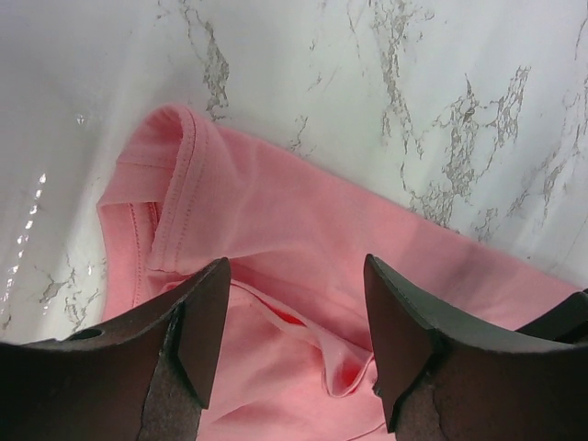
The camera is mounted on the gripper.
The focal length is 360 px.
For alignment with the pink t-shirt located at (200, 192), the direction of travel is left.
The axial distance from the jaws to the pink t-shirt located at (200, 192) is two centimetres.
